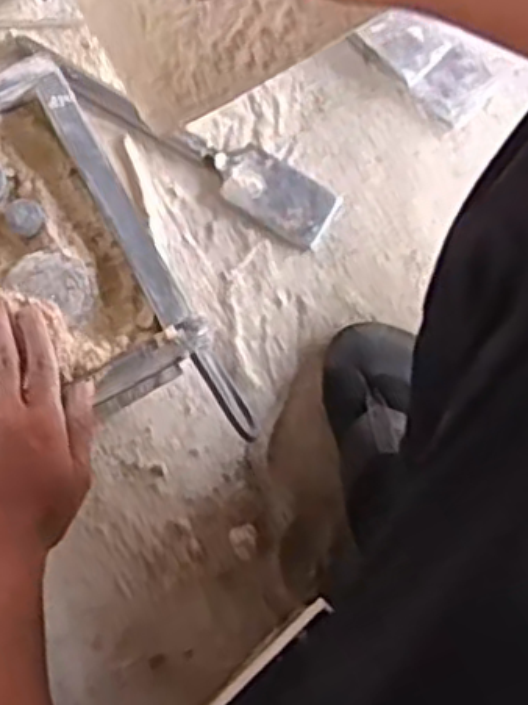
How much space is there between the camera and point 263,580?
27.97 inches

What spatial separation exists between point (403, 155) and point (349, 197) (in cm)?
6.0

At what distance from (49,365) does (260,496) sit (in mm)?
226

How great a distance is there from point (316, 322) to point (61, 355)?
24.1 centimetres

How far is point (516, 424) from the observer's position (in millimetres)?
363

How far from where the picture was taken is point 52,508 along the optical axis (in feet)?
1.714

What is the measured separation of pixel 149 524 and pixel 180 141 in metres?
0.307

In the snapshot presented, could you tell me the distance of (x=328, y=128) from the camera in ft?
2.540

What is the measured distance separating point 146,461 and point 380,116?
349 millimetres

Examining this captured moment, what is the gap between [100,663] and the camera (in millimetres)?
684

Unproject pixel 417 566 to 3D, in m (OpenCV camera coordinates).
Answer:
(0.056, 0.080, 0.364)

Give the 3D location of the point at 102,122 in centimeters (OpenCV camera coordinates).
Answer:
(-13.3, -19.0, 73.0)

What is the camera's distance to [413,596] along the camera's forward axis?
0.363 meters

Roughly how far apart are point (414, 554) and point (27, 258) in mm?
350

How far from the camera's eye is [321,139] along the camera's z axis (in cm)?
77.2

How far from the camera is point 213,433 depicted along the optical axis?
72.4 centimetres

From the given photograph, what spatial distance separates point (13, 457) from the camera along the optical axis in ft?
1.704

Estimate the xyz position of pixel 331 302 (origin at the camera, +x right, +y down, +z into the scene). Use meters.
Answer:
(0.053, -0.042, 0.756)
